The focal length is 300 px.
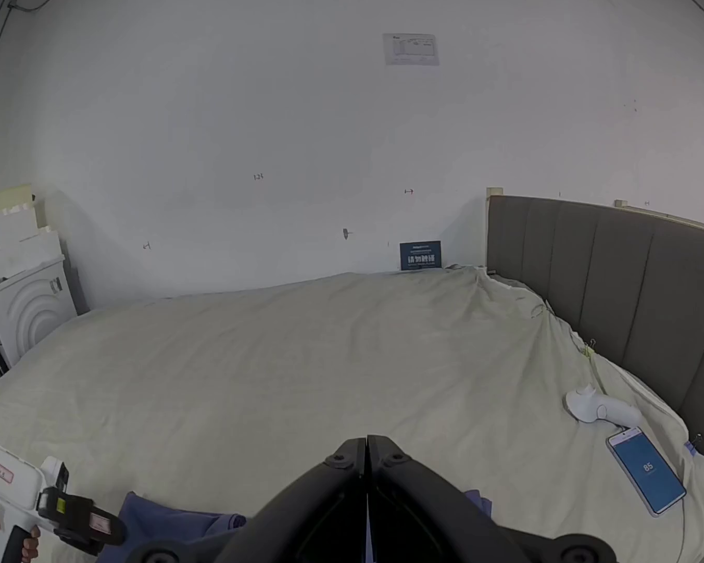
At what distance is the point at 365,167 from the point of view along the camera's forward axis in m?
1.148

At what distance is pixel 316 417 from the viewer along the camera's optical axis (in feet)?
1.452

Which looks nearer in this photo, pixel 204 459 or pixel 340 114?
pixel 204 459

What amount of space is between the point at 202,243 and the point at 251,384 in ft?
3.030

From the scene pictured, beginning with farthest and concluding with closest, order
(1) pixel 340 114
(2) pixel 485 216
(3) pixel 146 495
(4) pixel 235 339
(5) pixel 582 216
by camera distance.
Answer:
(2) pixel 485 216, (1) pixel 340 114, (4) pixel 235 339, (5) pixel 582 216, (3) pixel 146 495

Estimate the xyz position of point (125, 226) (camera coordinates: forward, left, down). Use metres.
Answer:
(1.208, 1.140, -0.302)

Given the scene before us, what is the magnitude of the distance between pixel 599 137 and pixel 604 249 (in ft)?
3.813

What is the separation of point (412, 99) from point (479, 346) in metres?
1.013

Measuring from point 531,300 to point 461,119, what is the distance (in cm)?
83.4

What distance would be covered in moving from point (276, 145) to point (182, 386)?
3.182ft

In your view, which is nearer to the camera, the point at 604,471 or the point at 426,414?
the point at 604,471

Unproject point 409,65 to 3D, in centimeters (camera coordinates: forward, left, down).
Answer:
(101.3, -21.6, -90.5)

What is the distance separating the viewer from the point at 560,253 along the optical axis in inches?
23.89

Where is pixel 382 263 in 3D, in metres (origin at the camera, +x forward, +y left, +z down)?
(1.255, -0.129, -0.079)

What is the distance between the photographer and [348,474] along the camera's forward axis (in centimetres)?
7.3

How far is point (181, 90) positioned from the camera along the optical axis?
1.031 meters

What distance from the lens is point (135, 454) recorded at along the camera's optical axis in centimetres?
35.5

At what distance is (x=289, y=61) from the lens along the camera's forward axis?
3.319ft

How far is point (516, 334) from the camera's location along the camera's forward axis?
57.8 cm

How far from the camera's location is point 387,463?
0.076 m

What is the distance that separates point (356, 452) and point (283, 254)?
121.0cm

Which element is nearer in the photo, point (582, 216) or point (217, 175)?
point (582, 216)

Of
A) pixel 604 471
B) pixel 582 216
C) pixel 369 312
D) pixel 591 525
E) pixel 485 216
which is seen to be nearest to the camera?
pixel 591 525
